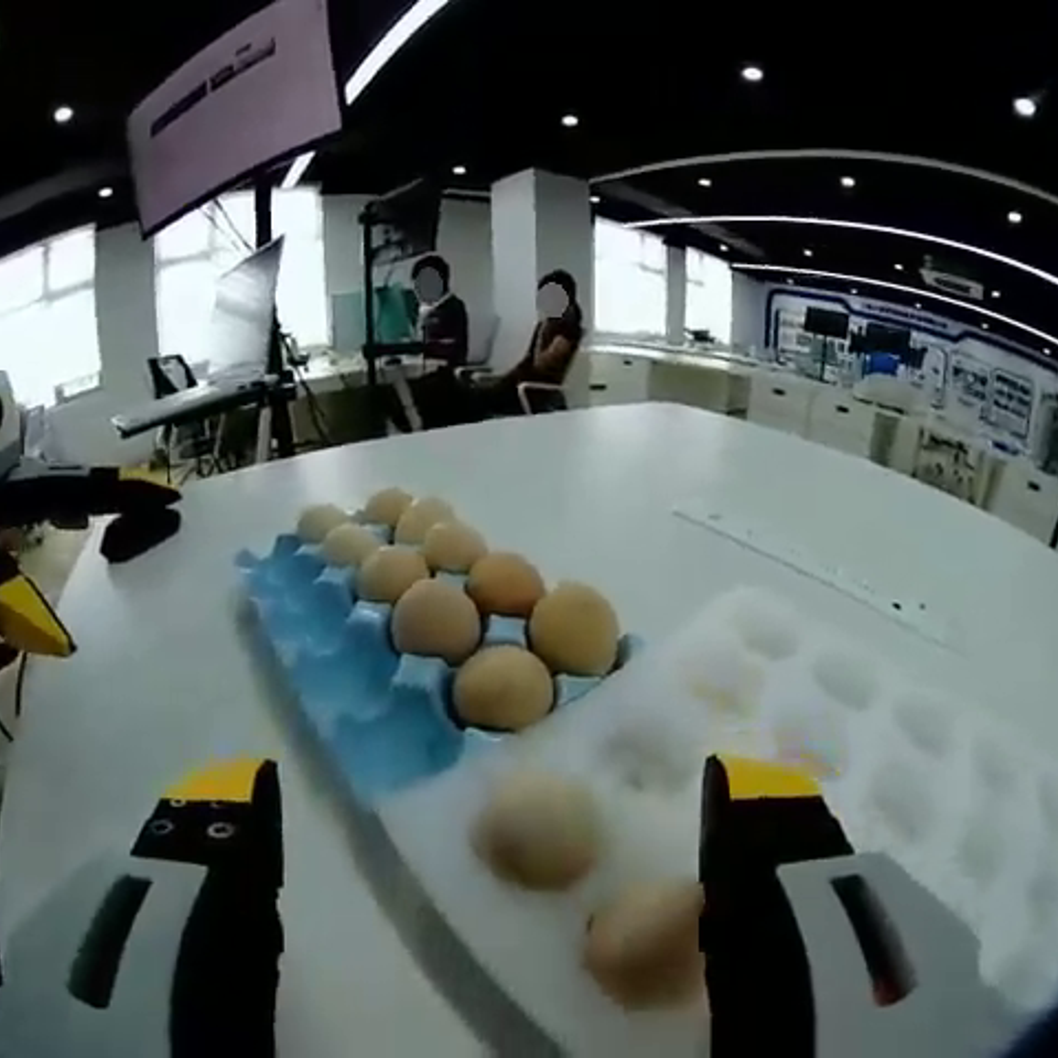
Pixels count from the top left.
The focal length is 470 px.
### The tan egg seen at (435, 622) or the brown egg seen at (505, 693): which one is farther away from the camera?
the tan egg

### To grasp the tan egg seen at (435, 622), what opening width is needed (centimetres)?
approximately 4.0 centimetres

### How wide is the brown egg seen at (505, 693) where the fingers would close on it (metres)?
approximately 0.040 metres

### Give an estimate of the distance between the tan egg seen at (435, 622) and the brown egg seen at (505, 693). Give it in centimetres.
approximately 4.9 centimetres

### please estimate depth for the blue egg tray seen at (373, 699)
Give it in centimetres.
approximately 18.8 centimetres

